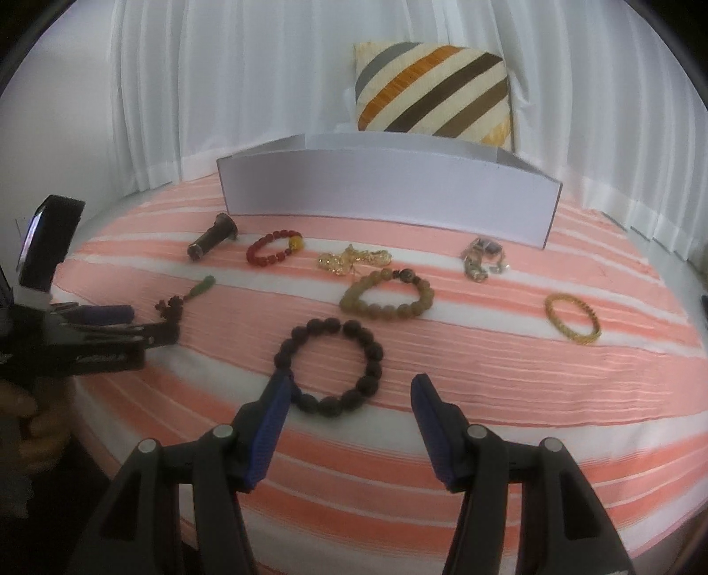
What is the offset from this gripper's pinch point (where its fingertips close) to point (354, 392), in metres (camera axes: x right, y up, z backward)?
(0.001, -0.012, -0.018)

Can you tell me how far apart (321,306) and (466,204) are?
0.223 metres

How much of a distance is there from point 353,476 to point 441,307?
14.8 centimetres

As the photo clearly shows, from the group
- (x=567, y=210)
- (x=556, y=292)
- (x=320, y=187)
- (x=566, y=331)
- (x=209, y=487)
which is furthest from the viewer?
(x=567, y=210)

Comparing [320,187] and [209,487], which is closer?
[209,487]

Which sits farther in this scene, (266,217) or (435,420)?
(266,217)

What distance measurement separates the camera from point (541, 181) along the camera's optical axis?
9.59 inches

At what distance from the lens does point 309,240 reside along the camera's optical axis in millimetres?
308

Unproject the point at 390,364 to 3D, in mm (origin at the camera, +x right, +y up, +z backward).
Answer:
(26, -38, -172)

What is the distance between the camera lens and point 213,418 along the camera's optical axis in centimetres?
13.8

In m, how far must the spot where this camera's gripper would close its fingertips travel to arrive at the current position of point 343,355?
0.049

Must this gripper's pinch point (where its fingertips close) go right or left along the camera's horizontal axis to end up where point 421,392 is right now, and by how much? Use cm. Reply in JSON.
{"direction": "right", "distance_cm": 2.7}

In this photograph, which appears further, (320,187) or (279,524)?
(320,187)

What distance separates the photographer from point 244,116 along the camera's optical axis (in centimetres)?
59.5

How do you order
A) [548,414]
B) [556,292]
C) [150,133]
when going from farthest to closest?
1. [150,133]
2. [556,292]
3. [548,414]

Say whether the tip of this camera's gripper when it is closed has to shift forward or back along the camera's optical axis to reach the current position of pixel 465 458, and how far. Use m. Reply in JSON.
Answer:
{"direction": "back", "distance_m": 0.062}

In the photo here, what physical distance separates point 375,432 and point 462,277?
173 mm

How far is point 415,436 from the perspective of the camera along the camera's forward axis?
131 mm

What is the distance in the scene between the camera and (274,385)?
10.4 centimetres

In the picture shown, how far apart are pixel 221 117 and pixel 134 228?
0.440 m

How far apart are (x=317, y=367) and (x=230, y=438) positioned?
10.1 centimetres

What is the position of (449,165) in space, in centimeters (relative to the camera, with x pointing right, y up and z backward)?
(11.6, 16.3, -27.2)

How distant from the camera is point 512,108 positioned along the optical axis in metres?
0.436

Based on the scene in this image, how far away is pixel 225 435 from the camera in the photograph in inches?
2.82

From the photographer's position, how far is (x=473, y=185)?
0.279 m

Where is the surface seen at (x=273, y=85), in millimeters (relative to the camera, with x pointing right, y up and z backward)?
(-206, 596, -538)

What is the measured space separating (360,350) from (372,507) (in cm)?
10.3
